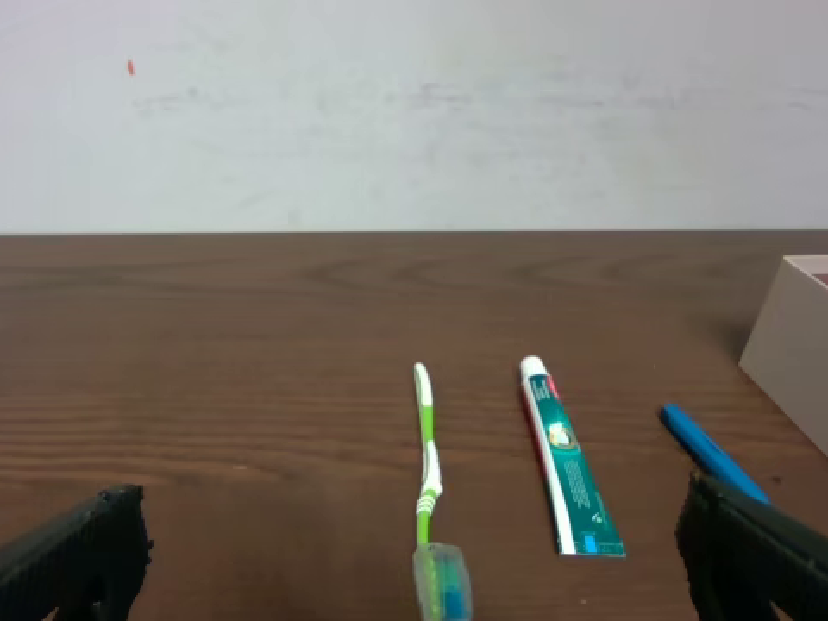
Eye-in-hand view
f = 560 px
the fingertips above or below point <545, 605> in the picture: above
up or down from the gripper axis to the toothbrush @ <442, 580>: down
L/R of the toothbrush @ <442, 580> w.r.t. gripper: right
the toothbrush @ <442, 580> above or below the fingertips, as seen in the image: below
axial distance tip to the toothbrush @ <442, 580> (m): 0.10
